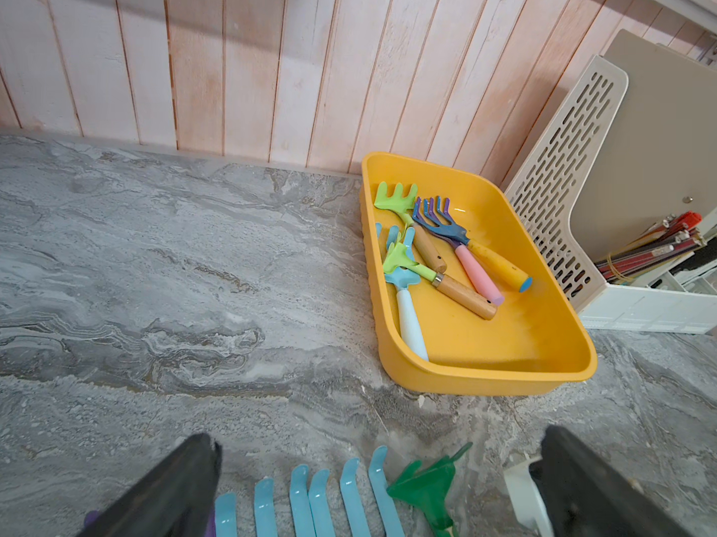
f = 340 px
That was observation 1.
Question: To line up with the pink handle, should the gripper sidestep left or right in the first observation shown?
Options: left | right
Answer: right

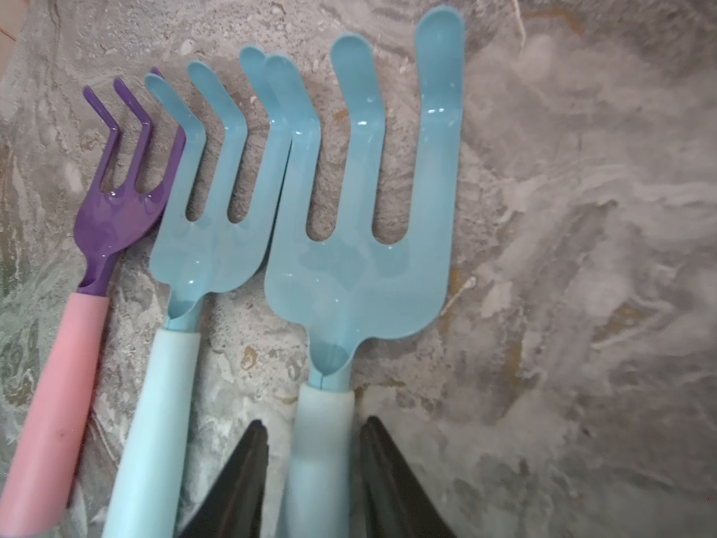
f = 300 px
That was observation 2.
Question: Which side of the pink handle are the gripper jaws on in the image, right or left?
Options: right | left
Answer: right

